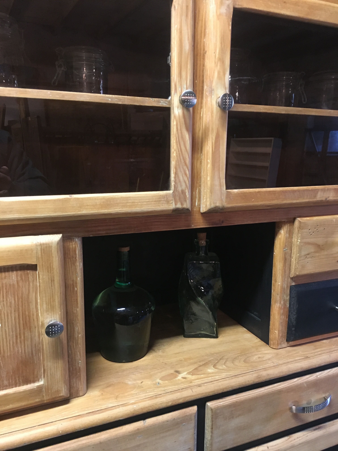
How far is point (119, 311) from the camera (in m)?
0.799
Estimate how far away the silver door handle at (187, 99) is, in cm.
67.5
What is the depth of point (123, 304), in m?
0.799
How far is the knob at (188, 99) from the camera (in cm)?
67.5
